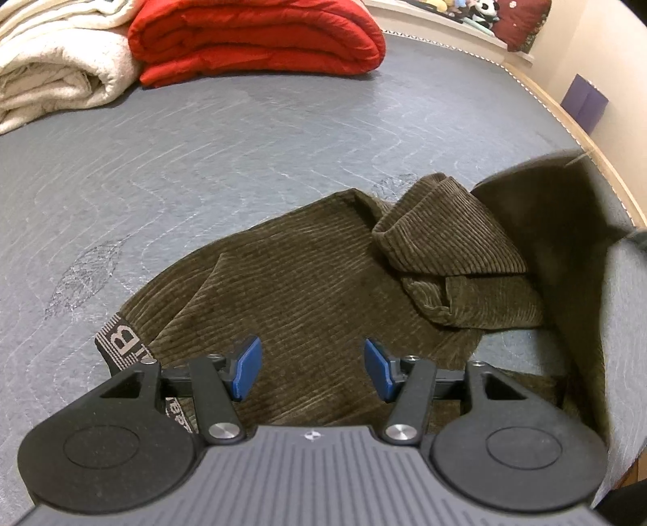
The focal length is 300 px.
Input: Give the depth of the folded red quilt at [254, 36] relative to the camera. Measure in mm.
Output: 484 millimetres.
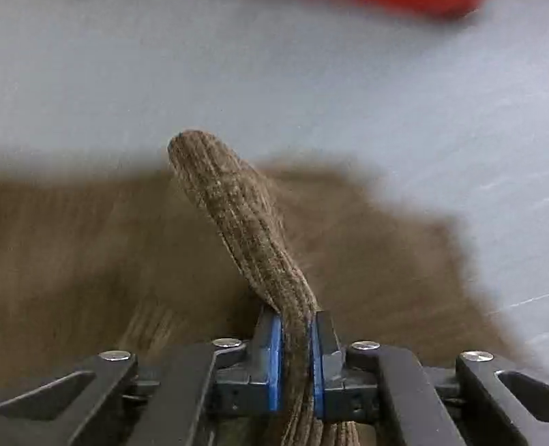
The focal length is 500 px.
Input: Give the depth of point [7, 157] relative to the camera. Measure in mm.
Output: 432 millimetres.
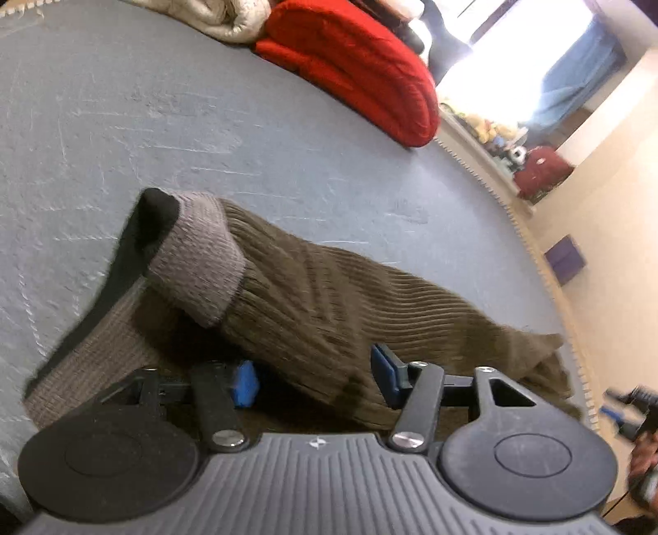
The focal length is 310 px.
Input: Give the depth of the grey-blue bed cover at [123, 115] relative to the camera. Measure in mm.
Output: 262 millimetres.
